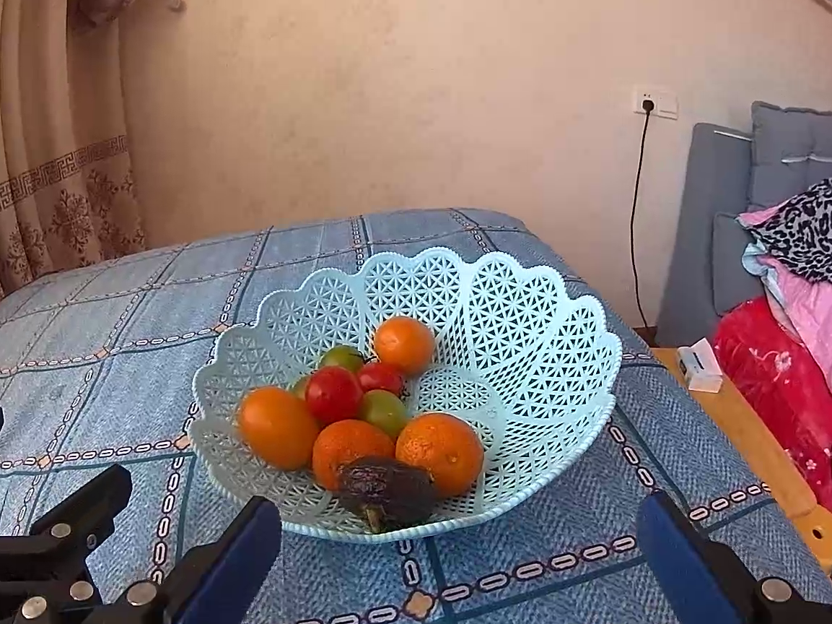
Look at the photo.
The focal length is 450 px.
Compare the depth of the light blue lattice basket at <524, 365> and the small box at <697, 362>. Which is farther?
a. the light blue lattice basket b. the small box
b.
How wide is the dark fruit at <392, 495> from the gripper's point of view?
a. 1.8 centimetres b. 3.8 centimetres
b.
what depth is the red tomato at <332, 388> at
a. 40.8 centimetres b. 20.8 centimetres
b.
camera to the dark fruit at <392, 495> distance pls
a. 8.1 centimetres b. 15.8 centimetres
b.
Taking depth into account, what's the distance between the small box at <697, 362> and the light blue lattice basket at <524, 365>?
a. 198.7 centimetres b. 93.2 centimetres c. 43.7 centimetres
b.
